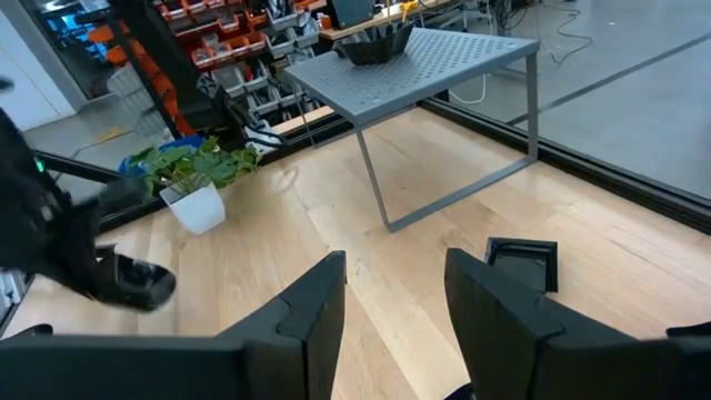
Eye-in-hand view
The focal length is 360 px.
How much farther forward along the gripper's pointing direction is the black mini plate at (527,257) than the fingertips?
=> 20.9 centimetres.
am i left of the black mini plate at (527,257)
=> Yes.
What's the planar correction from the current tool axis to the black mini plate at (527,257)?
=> Right: 15.2 centimetres; down: 11.4 centimetres.
